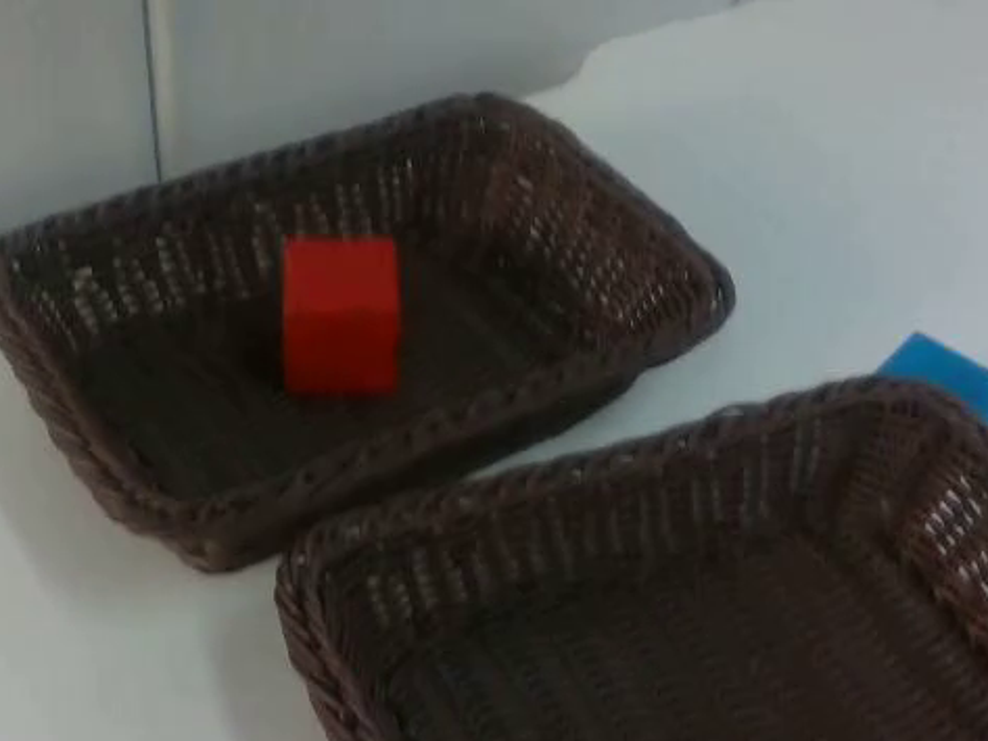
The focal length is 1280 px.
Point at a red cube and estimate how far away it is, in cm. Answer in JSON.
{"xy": [341, 282], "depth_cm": 54.1}
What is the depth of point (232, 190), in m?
0.584
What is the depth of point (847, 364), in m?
0.626
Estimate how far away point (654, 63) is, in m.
0.793
